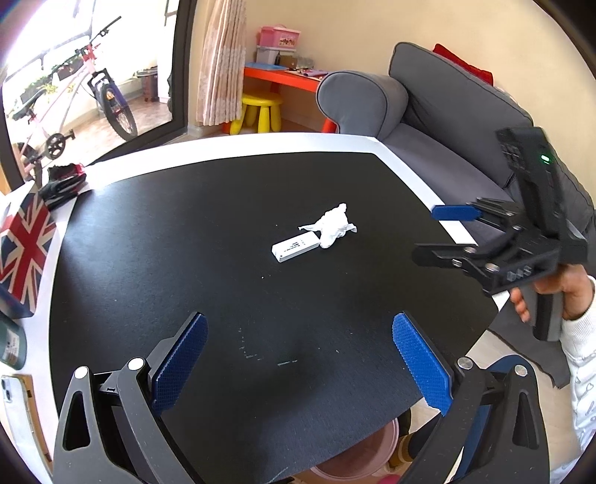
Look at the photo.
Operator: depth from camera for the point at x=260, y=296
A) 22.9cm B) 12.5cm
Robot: A) 22.9cm
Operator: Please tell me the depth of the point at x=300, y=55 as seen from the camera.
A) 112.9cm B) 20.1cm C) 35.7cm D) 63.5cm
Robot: A) 112.9cm
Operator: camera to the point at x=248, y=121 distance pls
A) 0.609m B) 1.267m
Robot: B) 1.267m
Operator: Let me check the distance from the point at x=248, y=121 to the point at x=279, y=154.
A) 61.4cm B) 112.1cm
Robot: B) 112.1cm
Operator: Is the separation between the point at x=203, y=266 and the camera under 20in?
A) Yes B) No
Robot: A) Yes
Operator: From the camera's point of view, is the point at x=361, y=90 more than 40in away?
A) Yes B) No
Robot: B) No
